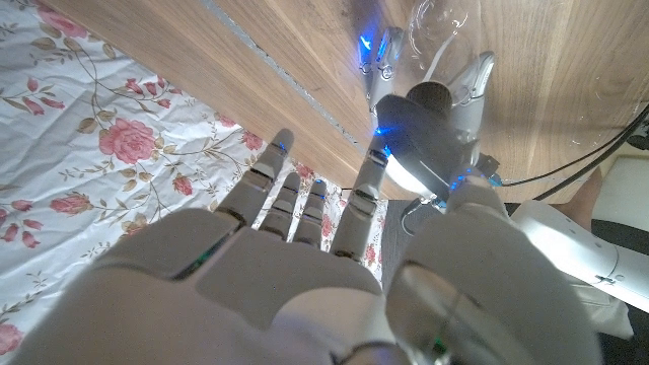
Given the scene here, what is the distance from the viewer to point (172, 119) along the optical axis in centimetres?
48.4

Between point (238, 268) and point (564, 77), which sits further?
point (564, 77)

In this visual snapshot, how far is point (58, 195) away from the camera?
35.8 centimetres

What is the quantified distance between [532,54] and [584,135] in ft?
0.786

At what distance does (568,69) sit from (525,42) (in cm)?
7.9

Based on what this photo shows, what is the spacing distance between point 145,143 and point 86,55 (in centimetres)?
14.9

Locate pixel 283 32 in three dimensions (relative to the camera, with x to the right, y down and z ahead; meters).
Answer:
(-0.062, -0.201, 0.313)

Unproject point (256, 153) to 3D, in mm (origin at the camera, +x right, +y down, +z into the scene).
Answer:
(-203, -95, 635)

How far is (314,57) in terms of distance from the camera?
342 mm

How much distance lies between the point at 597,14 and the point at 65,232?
29.14 inches

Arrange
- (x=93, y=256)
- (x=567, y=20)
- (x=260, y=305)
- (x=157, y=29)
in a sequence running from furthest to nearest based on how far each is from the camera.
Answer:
(x=93, y=256) → (x=157, y=29) → (x=567, y=20) → (x=260, y=305)

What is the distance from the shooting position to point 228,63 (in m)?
0.390

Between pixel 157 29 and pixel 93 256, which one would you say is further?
pixel 93 256

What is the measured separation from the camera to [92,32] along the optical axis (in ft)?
1.250

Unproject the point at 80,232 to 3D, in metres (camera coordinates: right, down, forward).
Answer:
(-0.412, 0.065, 0.378)

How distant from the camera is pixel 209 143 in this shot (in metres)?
0.546

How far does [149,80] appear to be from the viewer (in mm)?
452

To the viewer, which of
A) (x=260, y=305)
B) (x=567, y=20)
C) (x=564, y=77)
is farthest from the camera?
(x=564, y=77)

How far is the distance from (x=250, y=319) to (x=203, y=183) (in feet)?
1.796

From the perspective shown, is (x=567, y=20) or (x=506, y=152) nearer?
(x=567, y=20)

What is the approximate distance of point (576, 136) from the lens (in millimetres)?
404

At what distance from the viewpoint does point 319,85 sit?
1.306ft

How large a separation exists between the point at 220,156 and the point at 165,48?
0.230 metres
